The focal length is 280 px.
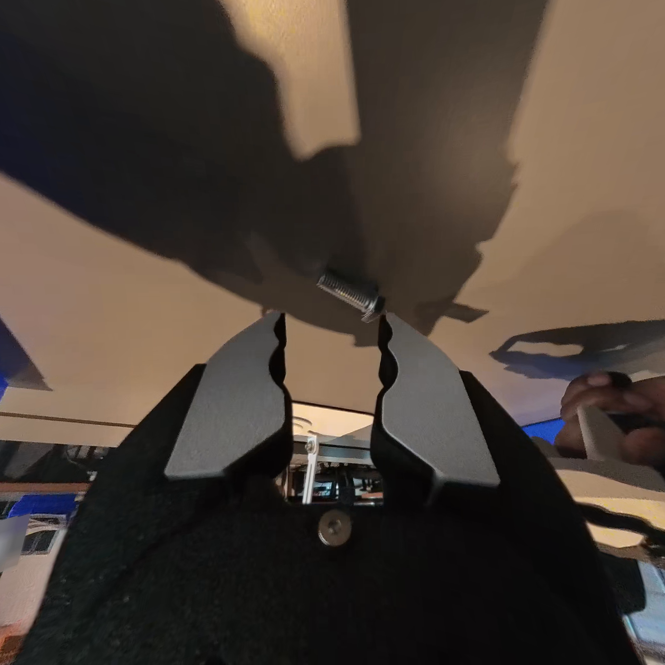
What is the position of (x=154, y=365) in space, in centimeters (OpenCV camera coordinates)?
(-14.0, 2.6, 22.1)

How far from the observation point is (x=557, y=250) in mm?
133

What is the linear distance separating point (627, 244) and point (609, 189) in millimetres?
41

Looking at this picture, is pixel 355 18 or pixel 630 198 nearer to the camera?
pixel 355 18

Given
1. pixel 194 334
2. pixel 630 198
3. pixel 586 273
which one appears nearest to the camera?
pixel 630 198

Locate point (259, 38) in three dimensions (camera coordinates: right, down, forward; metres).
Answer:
(-0.019, -0.076, 0.072)

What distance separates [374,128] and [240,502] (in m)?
0.113

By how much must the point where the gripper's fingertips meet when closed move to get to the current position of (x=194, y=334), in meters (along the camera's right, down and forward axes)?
(-0.093, 0.009, 0.041)

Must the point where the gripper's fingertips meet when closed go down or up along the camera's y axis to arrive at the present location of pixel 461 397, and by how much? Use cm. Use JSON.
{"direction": "down", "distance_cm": 2.8}

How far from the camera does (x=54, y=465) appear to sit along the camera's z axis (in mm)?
1301

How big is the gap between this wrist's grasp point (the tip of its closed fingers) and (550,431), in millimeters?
429

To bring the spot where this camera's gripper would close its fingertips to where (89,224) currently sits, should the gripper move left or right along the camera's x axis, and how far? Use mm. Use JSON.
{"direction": "left", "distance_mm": 101}

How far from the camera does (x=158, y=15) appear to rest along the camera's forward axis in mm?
68

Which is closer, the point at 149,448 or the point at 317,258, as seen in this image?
the point at 149,448

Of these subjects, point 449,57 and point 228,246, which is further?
point 228,246

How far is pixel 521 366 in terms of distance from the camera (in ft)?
0.782

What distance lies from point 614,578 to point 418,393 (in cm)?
33.3

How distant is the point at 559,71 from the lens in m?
0.079

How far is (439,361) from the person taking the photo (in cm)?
9.7

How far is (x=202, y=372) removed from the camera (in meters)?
0.089

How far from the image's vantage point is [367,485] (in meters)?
3.752

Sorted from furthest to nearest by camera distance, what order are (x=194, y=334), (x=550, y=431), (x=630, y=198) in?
(x=550, y=431), (x=194, y=334), (x=630, y=198)

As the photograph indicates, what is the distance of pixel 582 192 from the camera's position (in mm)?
109

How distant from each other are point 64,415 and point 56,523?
157.4 centimetres

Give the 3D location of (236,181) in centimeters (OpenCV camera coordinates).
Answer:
(-3.5, -5.5, 10.2)

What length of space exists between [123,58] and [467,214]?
0.399 feet

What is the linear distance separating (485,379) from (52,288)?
31.8 cm
